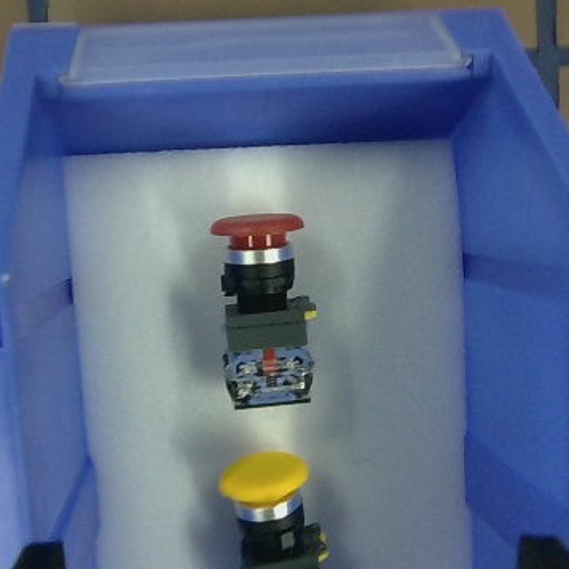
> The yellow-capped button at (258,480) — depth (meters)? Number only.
0.313
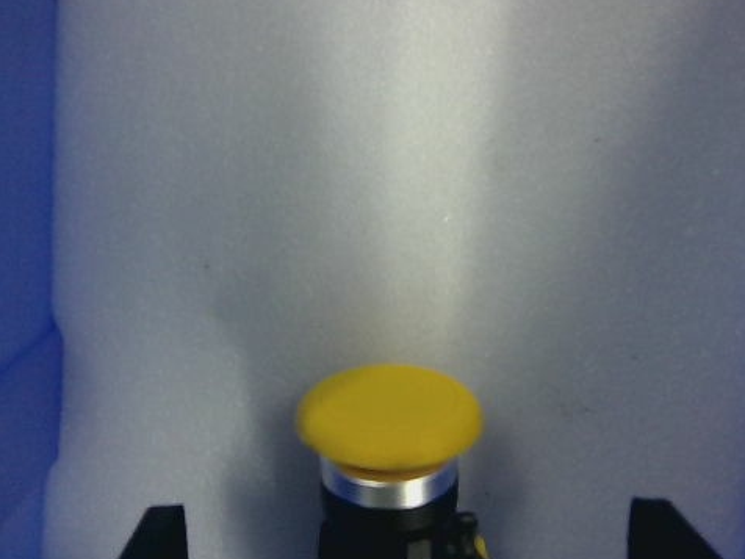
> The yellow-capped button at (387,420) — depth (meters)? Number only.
0.153
